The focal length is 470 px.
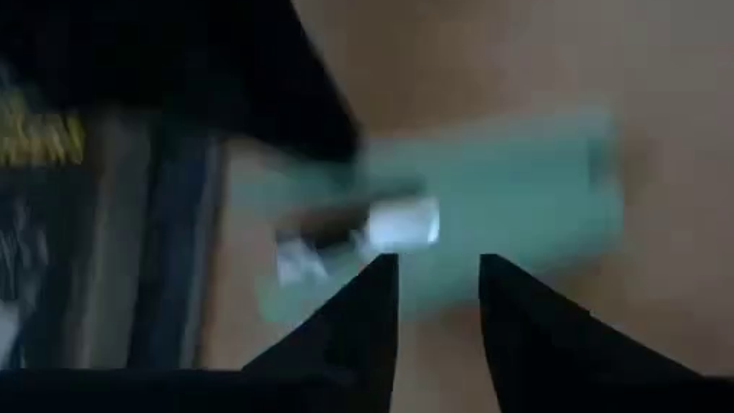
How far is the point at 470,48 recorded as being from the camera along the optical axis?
0.136 metres

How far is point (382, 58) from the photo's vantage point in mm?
149

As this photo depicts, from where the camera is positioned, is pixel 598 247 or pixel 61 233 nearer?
pixel 598 247

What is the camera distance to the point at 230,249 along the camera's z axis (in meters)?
0.171

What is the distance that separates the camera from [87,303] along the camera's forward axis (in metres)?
0.184

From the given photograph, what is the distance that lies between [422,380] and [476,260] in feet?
0.122

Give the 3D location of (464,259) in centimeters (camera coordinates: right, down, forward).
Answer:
(2.8, 1.5, 13.2)

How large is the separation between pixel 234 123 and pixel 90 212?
0.096 m

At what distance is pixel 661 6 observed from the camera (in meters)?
0.113

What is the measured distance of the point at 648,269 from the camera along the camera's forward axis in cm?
11.0

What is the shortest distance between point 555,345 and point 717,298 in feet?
0.219

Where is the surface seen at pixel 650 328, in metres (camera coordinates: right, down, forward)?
(0.068, 0.029, 0.108)

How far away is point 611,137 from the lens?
0.381 feet

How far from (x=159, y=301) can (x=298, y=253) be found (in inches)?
2.60

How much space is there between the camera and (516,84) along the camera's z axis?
0.422 ft

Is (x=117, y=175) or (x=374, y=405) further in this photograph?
(x=117, y=175)

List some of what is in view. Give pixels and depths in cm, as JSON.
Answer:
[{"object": "stapler", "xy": [509, 197], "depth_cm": 12.7}]

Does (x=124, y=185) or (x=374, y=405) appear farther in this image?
(x=124, y=185)
